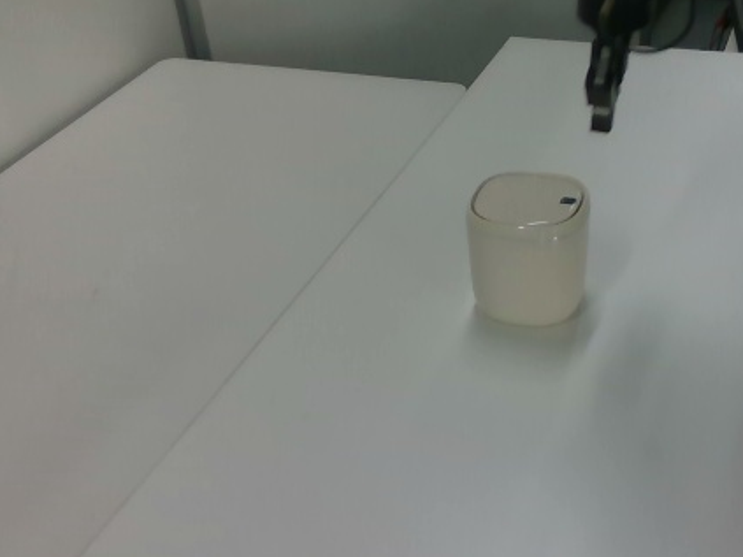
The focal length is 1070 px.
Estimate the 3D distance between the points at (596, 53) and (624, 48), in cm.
3.4
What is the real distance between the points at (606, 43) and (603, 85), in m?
0.04
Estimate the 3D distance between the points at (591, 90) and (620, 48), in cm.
5.1
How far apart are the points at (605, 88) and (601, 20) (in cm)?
6.4
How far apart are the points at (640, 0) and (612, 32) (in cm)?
3.9
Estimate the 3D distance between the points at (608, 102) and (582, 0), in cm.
10.4
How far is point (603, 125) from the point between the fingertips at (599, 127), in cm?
1.9
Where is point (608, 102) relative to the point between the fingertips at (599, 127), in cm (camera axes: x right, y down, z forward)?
-0.1, -1.2, -6.8
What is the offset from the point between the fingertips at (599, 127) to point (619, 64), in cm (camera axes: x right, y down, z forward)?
0.8, -4.8, -7.7
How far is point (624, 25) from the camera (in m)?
1.01
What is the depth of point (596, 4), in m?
1.01
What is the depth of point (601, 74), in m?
1.03
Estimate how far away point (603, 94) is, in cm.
104.9
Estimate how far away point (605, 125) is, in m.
1.12
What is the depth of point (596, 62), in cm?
104.4
